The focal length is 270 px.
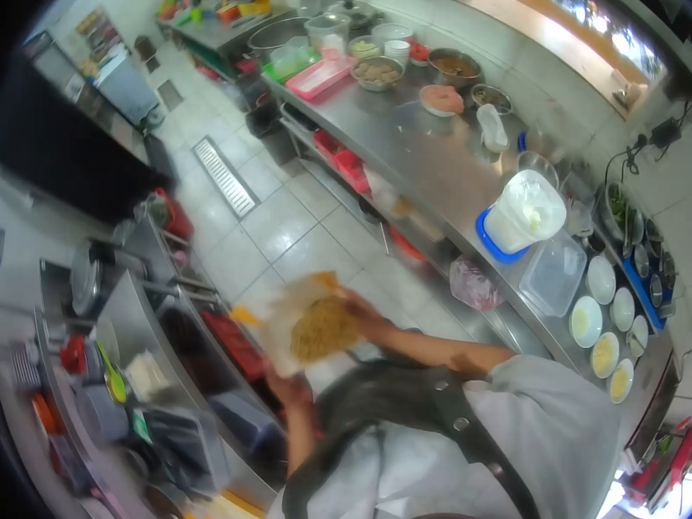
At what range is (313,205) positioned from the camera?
1.749 m

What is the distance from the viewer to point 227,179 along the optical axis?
195.5cm

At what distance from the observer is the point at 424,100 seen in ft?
2.503

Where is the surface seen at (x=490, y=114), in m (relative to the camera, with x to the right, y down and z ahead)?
(0.465, -0.483, 0.686)

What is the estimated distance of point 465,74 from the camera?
2.551 feet

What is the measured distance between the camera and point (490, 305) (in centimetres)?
88.4

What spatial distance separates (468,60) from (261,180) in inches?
62.09

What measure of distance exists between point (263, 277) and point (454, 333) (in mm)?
1258

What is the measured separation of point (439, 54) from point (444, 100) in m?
0.270

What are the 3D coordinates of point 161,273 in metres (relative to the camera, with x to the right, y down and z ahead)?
(-0.961, 0.069, 1.134)

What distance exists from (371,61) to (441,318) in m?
1.330

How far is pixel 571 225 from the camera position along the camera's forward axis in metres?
0.595

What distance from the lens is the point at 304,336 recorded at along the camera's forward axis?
0.555 meters

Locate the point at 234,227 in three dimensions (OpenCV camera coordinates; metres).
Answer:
(-0.811, -0.230, 1.806)

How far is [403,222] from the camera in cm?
104.7

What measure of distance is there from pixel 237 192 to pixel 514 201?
1896 mm

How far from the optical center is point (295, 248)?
5.674 feet

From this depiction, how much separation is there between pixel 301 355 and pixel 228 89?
6.793 feet
